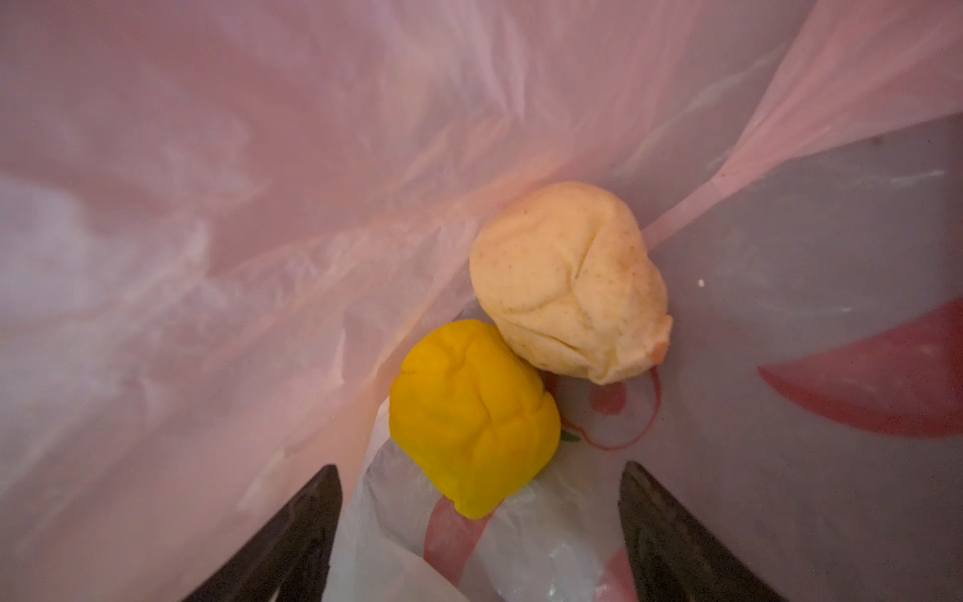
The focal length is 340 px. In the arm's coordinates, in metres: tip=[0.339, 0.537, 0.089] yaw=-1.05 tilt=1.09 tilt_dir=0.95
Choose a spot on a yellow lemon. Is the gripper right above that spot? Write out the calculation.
Yellow lemon: pixel (472, 417)
Spot straight below the gripper: (574, 482)
Gap right in the picture ~ -0.020 m
Gap up in the picture ~ 0.022 m
Picture right, in the arm's axes = (cos(yaw), sin(yaw)) = (cos(-1.05), sin(-1.05)) = (0.498, -0.867)
Picture up, in the arm's axes = (-sin(yaw), cos(yaw)) = (0.867, 0.498)
Move = gap right * picture right + gap up * picture up = -0.020 * (0.498, -0.867) + 0.022 * (0.867, 0.498) = (0.009, 0.028) m
New position = tip + move = (0.339, 0.537) + (0.009, 0.028) = (0.348, 0.565) m
Length of the move = sqrt(0.009**2 + 0.028**2) = 0.029 m
Lined up (within 0.02 m)? 0.029 >= 0.02, so no
